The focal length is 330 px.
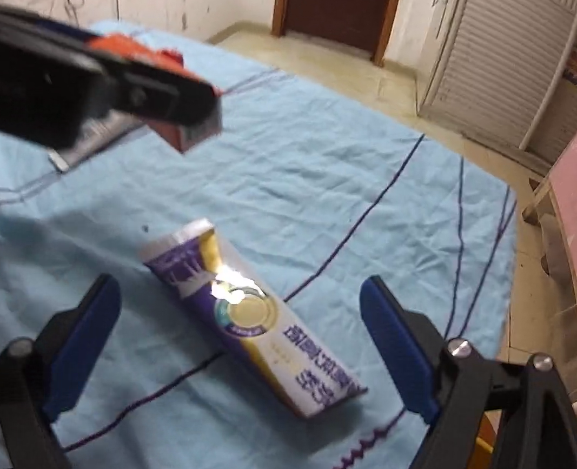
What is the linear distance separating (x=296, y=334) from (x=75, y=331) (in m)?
0.085

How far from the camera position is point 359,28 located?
6.849ft

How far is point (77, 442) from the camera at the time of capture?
0.100 meters

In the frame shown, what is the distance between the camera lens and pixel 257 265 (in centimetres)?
17.3

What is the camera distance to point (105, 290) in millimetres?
93

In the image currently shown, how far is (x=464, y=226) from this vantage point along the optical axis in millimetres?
217

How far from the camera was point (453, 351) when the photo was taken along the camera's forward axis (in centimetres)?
7.6

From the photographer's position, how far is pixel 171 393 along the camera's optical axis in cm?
12.6

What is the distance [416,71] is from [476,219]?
7.879ft

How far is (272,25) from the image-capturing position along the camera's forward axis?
7.232 ft

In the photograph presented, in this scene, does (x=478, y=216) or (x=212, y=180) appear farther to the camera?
(x=478, y=216)

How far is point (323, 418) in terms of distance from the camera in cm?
13.1

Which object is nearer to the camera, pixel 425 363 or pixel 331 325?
pixel 425 363

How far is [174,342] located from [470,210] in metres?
0.221

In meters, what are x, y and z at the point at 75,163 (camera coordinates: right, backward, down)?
(-0.147, -0.193, -0.047)

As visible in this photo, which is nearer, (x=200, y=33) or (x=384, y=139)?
(x=384, y=139)

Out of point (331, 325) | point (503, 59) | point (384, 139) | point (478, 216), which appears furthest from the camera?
point (503, 59)

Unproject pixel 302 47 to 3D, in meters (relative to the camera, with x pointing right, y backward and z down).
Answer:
(0.138, -2.199, -1.375)

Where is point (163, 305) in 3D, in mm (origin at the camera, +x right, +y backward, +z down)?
(-58, -148, 35)

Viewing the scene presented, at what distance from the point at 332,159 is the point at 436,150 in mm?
105

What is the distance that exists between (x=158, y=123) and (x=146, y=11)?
1652 mm

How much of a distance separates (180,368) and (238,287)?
45mm

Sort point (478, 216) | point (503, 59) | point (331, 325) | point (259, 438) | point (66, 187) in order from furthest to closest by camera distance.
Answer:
point (503, 59)
point (478, 216)
point (66, 187)
point (331, 325)
point (259, 438)
